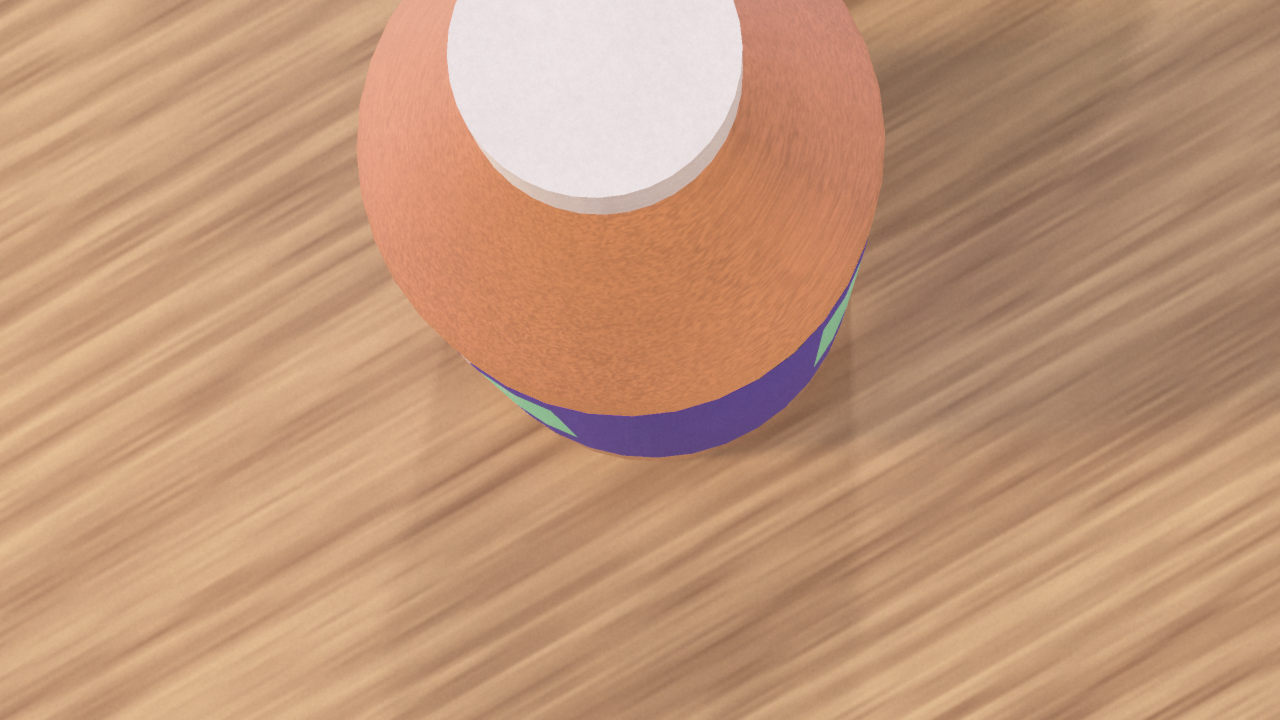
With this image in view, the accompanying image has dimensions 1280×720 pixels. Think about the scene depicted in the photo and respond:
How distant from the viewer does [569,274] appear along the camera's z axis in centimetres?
33.6

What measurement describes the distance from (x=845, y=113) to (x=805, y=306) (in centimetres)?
2.4

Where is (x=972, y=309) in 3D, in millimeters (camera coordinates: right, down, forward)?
(55, -8, 496)

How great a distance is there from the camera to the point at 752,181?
1.093 ft

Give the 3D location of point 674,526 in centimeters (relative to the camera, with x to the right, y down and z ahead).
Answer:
(0.6, 2.8, 49.5)

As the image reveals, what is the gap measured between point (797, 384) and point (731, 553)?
0.165ft

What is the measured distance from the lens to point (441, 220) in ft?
1.128

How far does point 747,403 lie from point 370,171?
0.250ft

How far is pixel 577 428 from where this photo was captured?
16.74 inches

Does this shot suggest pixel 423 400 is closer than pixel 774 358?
No

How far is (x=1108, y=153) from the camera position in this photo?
0.497 metres

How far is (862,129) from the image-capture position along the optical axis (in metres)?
0.356

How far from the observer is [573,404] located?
36.6 cm

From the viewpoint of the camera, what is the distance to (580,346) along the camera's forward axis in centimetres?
34.9

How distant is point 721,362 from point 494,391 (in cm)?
14.6

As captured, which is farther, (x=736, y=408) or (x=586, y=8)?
(x=736, y=408)

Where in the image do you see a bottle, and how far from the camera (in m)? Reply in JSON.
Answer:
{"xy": [627, 202], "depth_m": 0.308}

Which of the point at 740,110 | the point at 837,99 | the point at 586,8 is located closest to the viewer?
the point at 586,8
